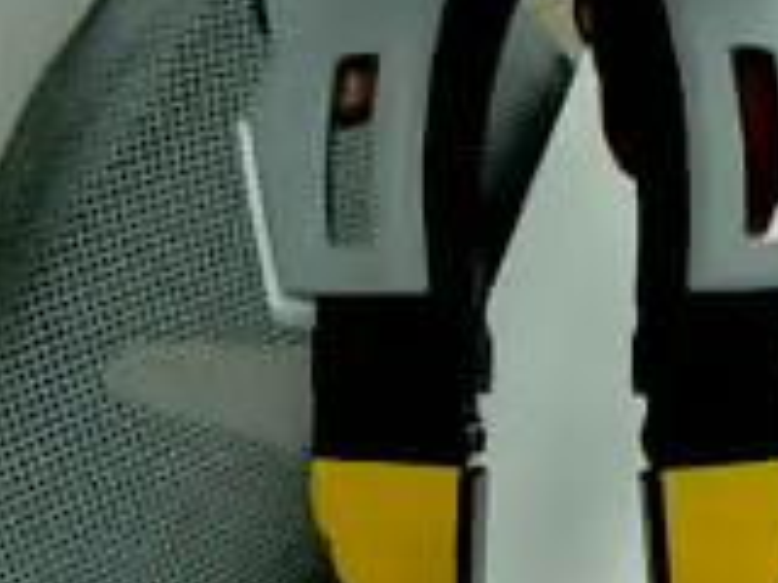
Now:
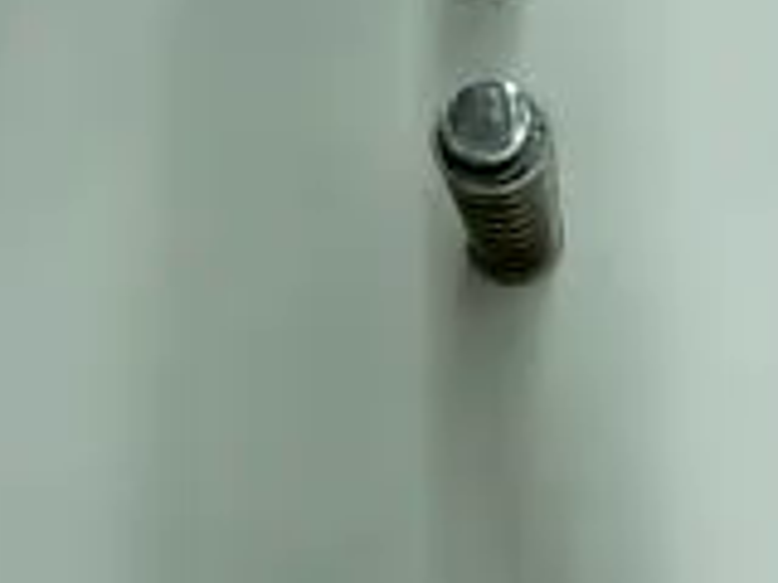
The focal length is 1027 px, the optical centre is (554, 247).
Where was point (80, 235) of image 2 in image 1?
hidden
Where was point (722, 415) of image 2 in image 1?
out of view
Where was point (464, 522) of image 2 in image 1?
out of view
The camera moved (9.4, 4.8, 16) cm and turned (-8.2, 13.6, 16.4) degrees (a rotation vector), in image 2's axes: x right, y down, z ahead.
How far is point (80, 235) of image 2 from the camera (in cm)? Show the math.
Same point in image 1: hidden, so can't triangulate
Depth ≈ 18.7 cm
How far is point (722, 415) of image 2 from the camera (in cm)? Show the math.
Same point in image 1: out of view, so can't triangulate
Depth ≈ 17.5 cm
